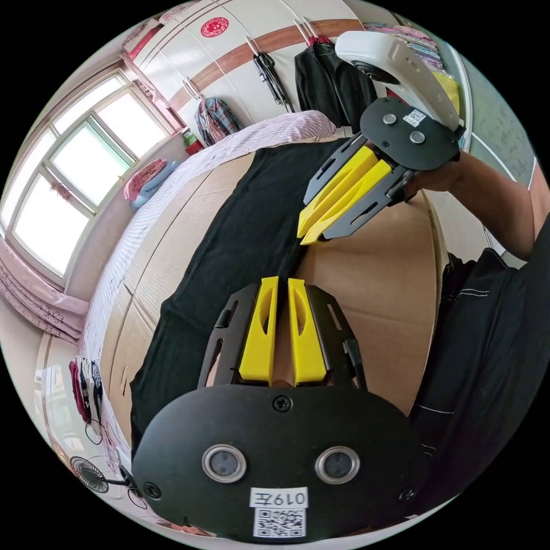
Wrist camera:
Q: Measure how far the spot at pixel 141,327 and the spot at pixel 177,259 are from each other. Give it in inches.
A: 12.0
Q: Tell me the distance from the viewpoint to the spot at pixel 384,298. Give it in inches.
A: 9.2
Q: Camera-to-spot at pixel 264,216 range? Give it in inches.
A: 15.7
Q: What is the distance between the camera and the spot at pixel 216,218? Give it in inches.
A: 19.0
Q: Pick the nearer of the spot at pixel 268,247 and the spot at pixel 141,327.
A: spot at pixel 268,247
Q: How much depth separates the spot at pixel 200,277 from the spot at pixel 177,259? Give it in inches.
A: 4.7
